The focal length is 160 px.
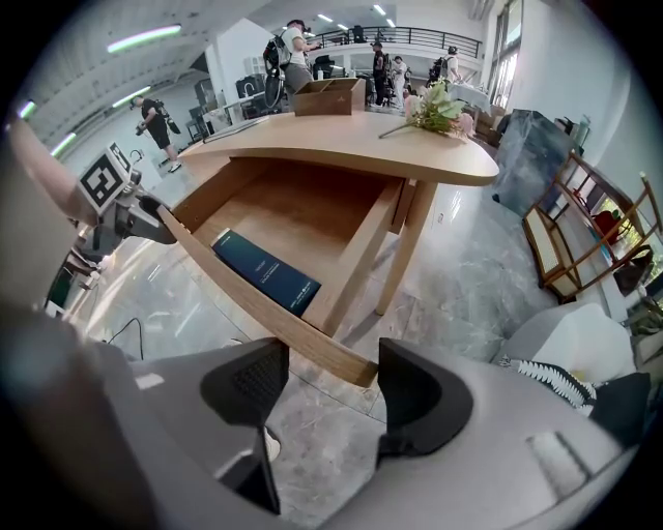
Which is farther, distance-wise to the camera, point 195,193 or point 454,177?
point 195,193

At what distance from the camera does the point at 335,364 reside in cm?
7.4

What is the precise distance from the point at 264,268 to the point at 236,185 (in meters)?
0.25

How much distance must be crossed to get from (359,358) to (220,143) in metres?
0.48

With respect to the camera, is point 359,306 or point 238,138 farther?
point 359,306

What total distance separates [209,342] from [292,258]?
21.98 inches

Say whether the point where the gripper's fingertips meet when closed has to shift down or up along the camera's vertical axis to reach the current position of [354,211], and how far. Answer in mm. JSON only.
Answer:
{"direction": "up", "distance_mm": 112}

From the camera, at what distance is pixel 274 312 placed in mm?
88

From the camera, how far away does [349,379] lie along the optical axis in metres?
0.07

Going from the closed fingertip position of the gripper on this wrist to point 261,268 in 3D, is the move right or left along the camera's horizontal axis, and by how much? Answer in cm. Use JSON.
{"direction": "left", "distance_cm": 5.8}

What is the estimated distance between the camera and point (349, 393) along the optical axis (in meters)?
0.35

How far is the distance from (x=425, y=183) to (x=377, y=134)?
4.14 inches

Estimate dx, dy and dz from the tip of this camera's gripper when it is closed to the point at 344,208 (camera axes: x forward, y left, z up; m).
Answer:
(0.073, -0.019, 0.117)

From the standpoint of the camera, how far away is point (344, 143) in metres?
0.16

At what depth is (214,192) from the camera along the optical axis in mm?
195

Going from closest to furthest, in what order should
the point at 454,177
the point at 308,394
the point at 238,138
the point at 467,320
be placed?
1. the point at 454,177
2. the point at 238,138
3. the point at 308,394
4. the point at 467,320

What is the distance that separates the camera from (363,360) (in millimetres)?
73

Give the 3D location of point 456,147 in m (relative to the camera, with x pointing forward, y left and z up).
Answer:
(0.182, -0.201, 0.189)

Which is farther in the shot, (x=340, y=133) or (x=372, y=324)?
(x=372, y=324)

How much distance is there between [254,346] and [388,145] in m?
0.23

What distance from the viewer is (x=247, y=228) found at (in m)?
0.18

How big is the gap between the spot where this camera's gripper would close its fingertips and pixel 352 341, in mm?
380

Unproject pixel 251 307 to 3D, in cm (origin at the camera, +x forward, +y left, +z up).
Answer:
(9.2, 5.4, -3.0)

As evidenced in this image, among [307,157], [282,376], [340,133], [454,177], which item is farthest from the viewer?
[340,133]

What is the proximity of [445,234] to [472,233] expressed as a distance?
19.6 centimetres

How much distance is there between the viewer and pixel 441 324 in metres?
0.44

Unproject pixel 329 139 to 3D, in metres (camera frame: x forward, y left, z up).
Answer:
(0.172, 0.005, 0.160)
